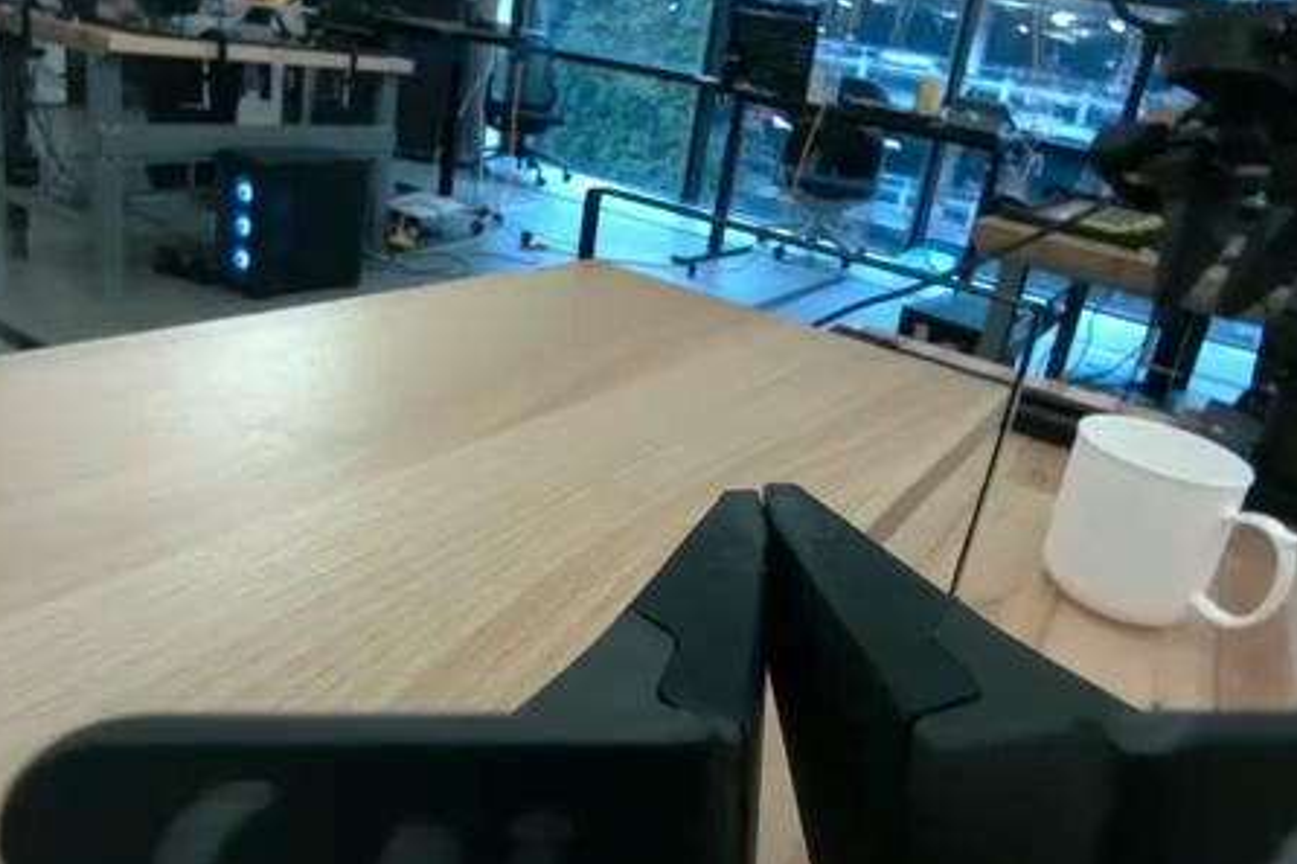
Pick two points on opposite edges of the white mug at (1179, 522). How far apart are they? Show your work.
Real size ≈ 10.4 cm
Edges: (1152, 623), (1203, 438)
Apparent size = √((1203 − 1152)² + (623 − 438)²) = 192 px
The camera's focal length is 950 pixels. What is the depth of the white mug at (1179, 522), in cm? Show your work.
Depth = focal length × real size ÷ apparent size = 950 × 10.4 ÷ 192 = 51.5 cm
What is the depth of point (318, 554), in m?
0.179
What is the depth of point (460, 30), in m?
3.624
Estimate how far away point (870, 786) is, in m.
0.067
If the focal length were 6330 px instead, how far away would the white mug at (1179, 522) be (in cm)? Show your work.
Depth = focal length × real size ÷ apparent size = 6330 × 10.4 ÷ 192 = 342.9 cm
